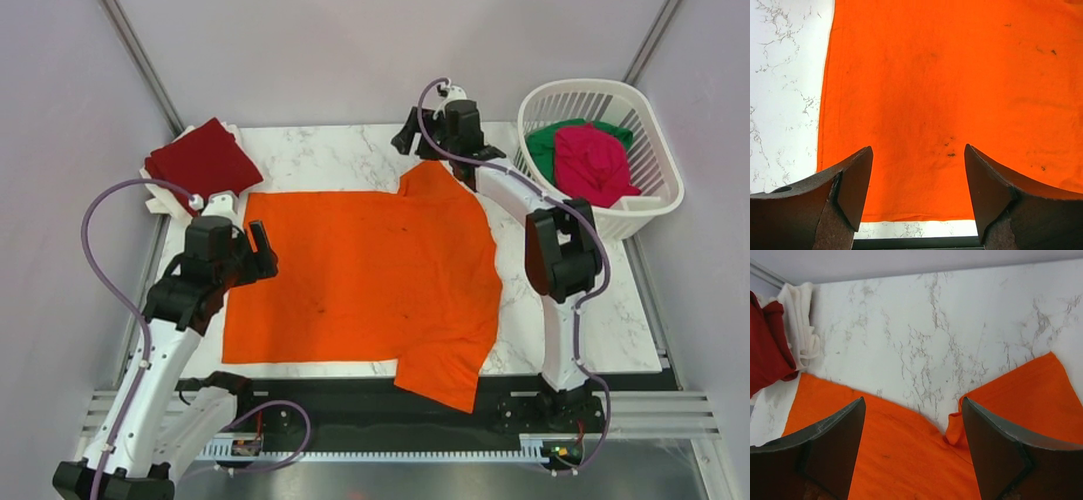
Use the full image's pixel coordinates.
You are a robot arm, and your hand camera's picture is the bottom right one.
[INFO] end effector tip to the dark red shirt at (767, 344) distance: 0.393 meters.
